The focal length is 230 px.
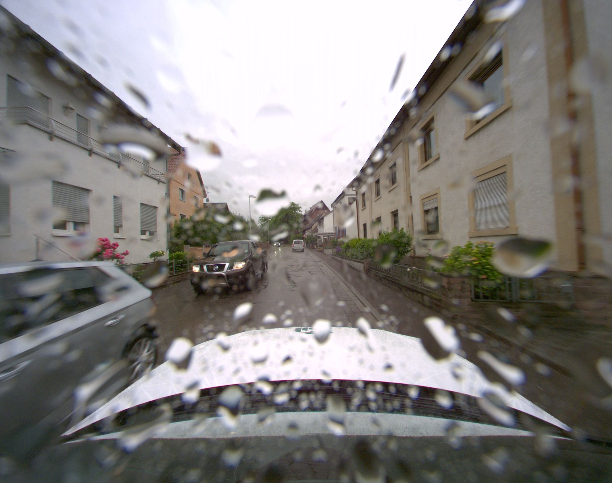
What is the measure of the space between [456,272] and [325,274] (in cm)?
704

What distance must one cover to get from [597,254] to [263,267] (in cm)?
971

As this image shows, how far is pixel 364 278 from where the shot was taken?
8926 millimetres

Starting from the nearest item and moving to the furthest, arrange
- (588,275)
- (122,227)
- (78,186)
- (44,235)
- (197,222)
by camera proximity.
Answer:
1. (588,275)
2. (44,235)
3. (78,186)
4. (122,227)
5. (197,222)

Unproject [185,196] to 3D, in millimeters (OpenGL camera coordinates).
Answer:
(-14262, 4918, -26253)

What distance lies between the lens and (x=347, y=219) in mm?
26813

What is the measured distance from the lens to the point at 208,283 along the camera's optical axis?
6.76m

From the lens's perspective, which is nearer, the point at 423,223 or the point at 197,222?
the point at 423,223

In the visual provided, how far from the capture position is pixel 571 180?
12.1 ft

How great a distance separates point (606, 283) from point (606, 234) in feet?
2.44

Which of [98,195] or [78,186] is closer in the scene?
[78,186]

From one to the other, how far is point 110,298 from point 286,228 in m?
76.5

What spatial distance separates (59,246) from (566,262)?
10699mm

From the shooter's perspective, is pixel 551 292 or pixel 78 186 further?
pixel 78 186

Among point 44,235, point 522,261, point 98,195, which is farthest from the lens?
point 98,195

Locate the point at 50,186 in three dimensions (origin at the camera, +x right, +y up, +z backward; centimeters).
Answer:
(-696, 141, -614)

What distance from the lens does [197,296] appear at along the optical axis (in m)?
6.62

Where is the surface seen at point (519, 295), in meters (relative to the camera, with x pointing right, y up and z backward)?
(4.20, -1.10, -4.60)

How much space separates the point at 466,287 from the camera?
155 inches

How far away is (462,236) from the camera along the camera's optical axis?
6531 mm

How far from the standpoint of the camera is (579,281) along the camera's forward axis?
136 inches

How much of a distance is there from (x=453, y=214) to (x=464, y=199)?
612 millimetres

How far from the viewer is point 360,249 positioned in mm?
12011
